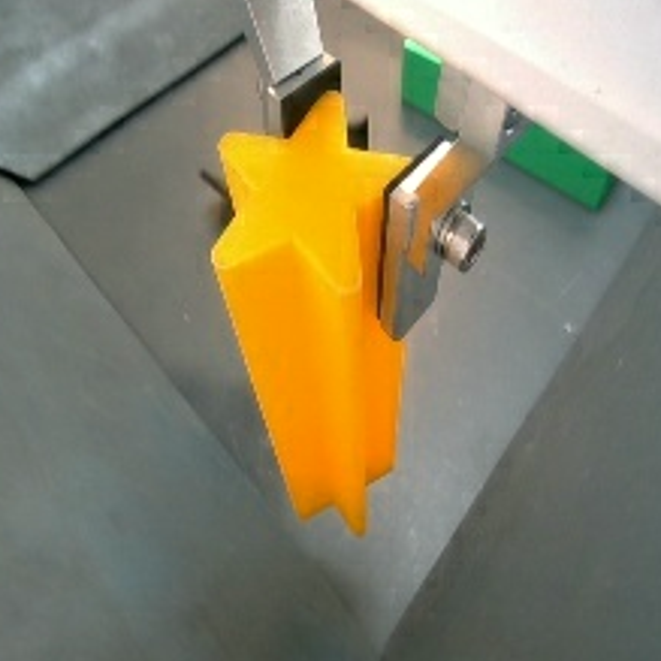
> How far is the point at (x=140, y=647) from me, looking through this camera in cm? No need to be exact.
20
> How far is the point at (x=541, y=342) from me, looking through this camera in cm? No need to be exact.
38
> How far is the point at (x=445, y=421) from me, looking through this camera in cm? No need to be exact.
35
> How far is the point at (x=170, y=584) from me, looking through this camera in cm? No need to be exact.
24
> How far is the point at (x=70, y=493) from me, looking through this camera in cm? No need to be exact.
25
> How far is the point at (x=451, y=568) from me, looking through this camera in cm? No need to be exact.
28
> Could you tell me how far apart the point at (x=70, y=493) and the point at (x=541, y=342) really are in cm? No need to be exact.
34
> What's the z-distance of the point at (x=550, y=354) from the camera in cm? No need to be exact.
37
